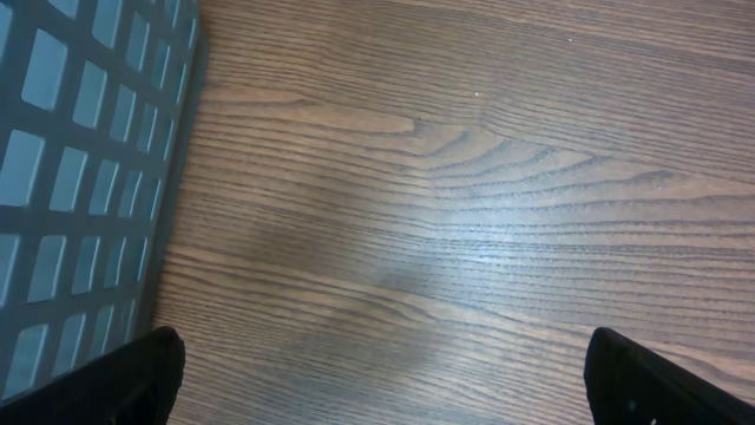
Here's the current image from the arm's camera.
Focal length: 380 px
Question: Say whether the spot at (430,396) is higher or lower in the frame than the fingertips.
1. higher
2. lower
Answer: 2

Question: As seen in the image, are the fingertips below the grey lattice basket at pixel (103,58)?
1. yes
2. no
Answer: 1

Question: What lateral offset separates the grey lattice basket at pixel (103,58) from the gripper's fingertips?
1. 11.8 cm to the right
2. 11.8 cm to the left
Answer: 2

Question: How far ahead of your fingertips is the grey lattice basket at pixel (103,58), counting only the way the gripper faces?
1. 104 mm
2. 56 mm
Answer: 1

